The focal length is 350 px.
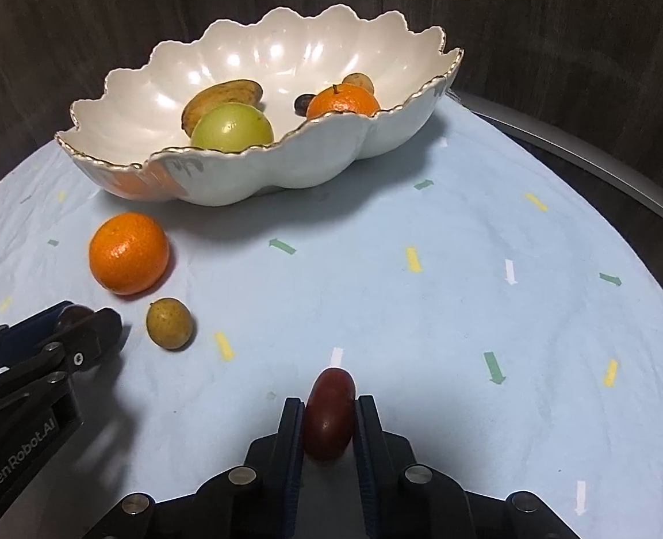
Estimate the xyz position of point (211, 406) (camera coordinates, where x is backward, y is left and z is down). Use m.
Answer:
(-0.132, 0.050, 0.055)

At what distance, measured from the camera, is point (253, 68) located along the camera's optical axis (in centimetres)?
30.6

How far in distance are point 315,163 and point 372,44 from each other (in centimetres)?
20.3

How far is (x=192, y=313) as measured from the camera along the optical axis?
0.528 ft

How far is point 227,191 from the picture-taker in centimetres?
16.0

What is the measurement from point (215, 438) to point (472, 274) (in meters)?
0.14

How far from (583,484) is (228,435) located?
0.15 metres

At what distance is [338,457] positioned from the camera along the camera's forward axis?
0.344ft

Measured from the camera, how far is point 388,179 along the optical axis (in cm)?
20.6

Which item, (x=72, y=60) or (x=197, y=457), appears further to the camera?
(x=72, y=60)

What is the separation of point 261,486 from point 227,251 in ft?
0.45

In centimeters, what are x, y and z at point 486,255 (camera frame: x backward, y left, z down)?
(-16.8, -7.8, -0.9)

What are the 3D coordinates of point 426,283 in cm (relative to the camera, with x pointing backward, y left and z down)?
(-16.0, -4.4, 0.6)

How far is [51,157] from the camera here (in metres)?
0.30

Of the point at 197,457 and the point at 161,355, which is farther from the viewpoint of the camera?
the point at 161,355

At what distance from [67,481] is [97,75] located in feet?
1.88

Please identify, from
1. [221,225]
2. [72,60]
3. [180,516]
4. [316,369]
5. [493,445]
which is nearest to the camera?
[180,516]

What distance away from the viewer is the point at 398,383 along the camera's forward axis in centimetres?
13.3

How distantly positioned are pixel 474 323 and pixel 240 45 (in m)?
0.33

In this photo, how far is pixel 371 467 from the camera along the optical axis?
2.95 inches

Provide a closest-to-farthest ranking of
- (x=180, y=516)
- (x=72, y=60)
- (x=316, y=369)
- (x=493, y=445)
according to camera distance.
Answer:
1. (x=180, y=516)
2. (x=493, y=445)
3. (x=316, y=369)
4. (x=72, y=60)

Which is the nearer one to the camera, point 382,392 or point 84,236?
point 382,392

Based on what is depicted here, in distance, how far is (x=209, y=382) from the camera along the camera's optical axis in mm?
139
